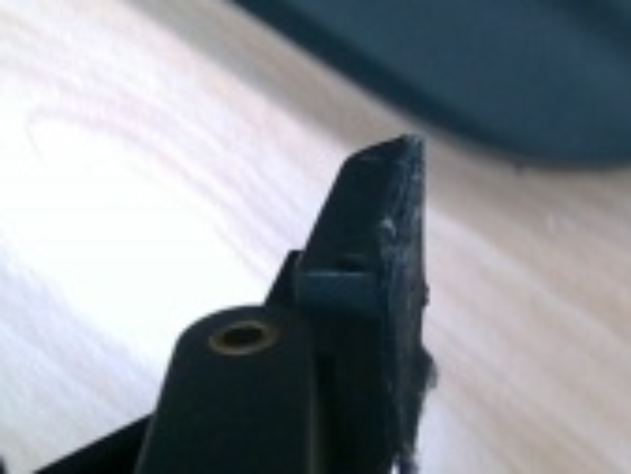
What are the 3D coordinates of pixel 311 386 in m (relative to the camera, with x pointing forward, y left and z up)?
(0.068, 0.000, -0.012)

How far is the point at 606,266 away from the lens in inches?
7.76

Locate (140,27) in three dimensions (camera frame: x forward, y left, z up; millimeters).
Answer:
(228, 46, 57)

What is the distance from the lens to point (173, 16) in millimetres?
226

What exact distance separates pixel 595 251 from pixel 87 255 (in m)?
0.13

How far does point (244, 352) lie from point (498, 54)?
0.499 ft

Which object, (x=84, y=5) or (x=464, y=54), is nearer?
(x=464, y=54)

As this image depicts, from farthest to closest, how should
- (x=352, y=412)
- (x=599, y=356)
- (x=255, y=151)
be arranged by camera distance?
(x=255, y=151) > (x=599, y=356) > (x=352, y=412)

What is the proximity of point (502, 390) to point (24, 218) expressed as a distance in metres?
0.13

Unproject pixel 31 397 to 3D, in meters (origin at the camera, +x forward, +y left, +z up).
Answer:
(0.233, 0.071, -0.041)

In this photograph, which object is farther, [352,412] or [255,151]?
[255,151]

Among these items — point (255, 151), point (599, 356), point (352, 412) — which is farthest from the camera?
point (255, 151)

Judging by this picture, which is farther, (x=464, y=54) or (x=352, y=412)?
(x=464, y=54)

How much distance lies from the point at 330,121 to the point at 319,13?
29mm

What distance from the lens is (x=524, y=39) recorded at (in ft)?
0.66

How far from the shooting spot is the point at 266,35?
219mm

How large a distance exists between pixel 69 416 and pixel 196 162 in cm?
7.3

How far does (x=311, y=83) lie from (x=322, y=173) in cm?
2.4

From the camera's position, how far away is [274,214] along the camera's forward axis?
0.718 ft

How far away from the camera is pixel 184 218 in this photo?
22.5 cm

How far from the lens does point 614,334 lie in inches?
7.74

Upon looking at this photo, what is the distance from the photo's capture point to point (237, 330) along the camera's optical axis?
77 millimetres

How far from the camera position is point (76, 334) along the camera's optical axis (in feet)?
0.76
